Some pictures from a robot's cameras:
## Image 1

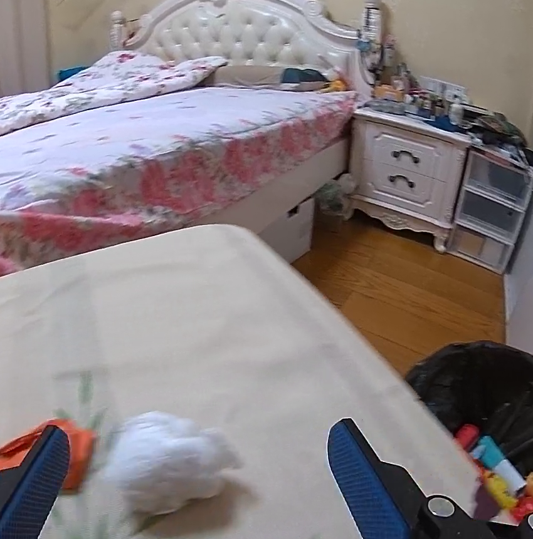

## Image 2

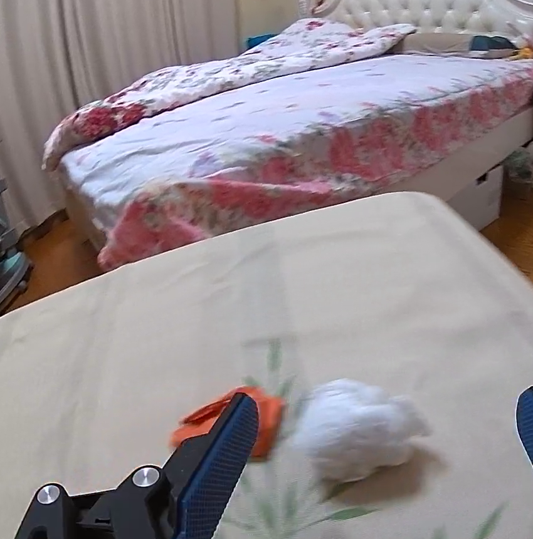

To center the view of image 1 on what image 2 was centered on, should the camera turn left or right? left
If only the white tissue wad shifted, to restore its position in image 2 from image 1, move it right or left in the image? right
